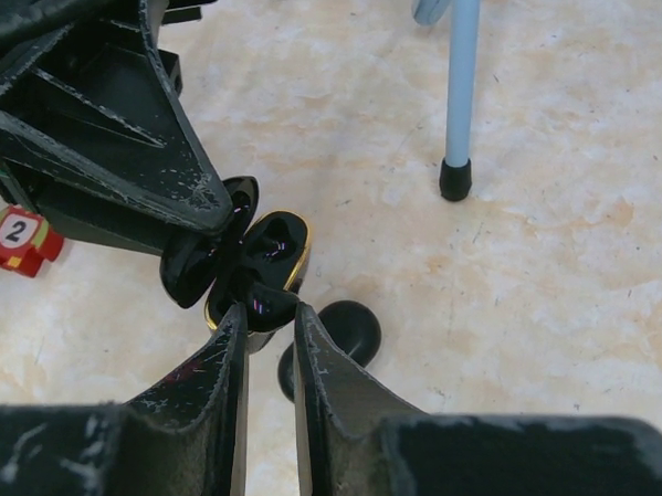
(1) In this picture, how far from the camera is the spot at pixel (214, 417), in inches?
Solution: It's 2.6 inches away.
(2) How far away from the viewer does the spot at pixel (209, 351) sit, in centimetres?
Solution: Maybe 10.3 centimetres.
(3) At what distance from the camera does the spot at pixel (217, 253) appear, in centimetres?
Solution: 15.9 centimetres.
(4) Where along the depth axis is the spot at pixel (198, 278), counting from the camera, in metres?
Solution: 0.153 metres from the camera.
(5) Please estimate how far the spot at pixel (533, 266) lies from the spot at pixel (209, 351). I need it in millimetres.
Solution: Estimated: 239 millimetres.
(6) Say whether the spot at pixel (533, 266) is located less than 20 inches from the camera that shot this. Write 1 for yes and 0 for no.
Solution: 1
